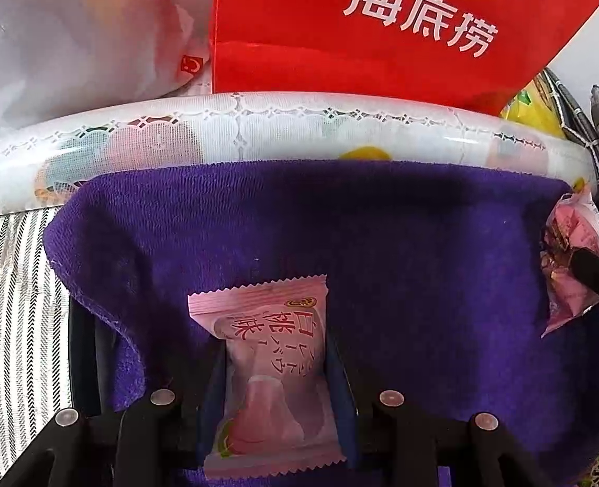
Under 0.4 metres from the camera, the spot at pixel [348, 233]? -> Yes.
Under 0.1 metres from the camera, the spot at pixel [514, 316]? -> No.
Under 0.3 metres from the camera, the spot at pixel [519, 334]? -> Yes.
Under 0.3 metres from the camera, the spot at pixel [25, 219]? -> Yes.
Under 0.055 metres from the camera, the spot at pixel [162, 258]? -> No.
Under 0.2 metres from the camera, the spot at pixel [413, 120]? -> Yes.
